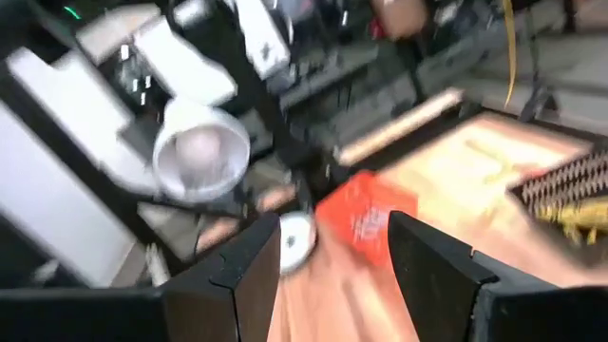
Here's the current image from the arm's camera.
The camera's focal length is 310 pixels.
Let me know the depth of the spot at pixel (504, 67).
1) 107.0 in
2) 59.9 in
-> 1
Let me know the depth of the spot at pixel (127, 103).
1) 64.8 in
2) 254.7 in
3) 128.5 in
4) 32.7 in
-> 3
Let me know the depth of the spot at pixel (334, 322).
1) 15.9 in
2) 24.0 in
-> 1
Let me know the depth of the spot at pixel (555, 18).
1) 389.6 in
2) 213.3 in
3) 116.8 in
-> 3
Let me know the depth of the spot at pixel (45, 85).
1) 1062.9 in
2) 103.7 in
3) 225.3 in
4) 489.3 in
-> 2
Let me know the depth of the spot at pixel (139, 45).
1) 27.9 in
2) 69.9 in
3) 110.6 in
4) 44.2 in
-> 3
